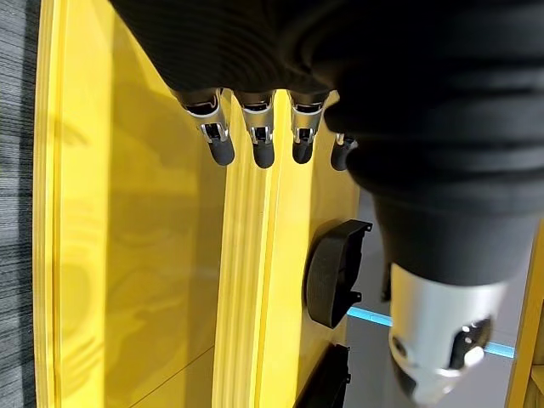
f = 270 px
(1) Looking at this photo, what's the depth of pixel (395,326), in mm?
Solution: 74mm
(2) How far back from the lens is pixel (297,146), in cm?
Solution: 16.6cm
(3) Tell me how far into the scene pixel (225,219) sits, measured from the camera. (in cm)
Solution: 24.5cm
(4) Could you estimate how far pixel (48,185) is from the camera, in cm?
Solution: 40.6cm
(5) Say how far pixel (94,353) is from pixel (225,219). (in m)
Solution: 0.458m
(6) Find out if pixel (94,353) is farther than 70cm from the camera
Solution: no
